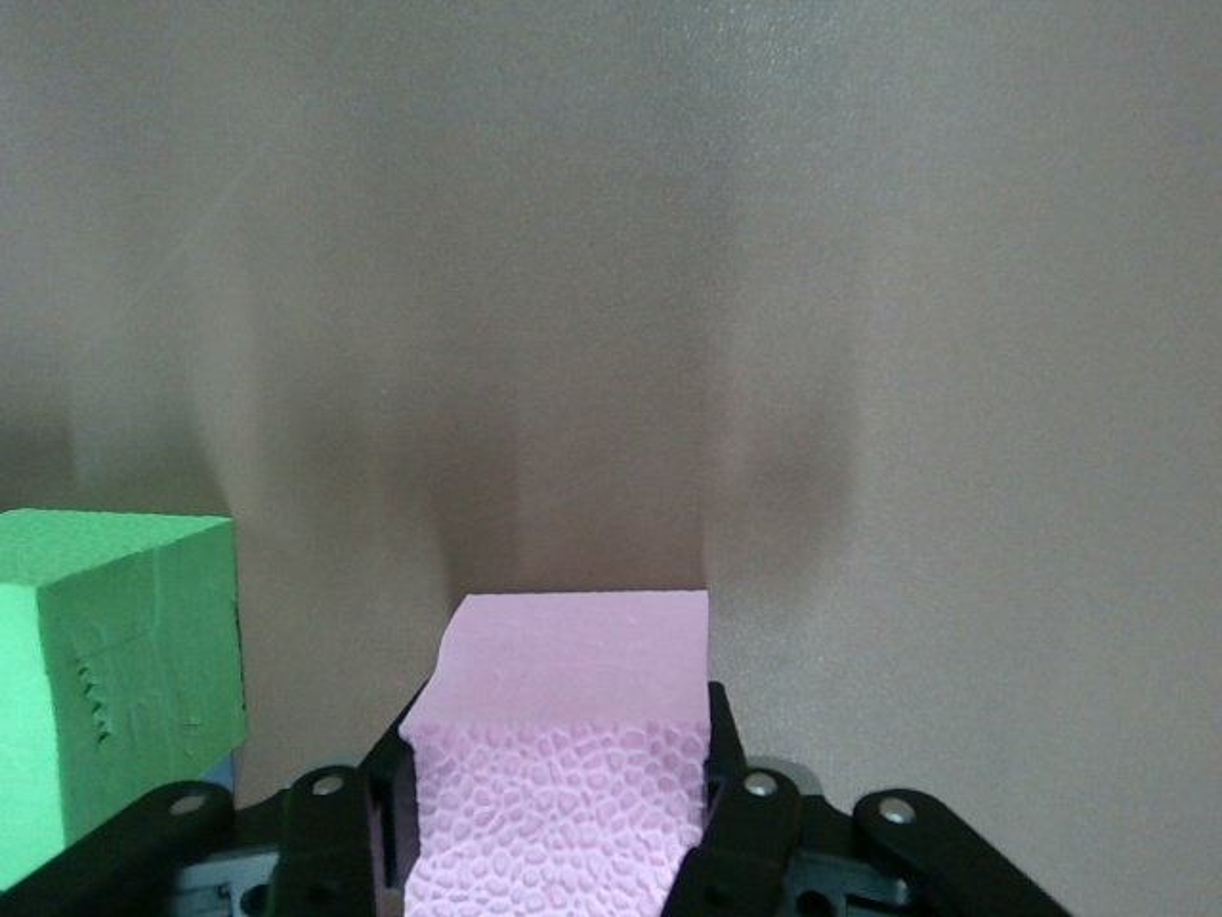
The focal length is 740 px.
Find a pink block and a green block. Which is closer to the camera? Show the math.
Pink block: at (558, 726), depth ≈ 12.9 cm
Green block: at (121, 650), depth ≈ 15.4 cm
Compare the depths: 12.9 < 15.4
Answer: pink block
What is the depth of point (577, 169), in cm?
17.1
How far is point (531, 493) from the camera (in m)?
0.182
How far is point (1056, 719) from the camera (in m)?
0.179
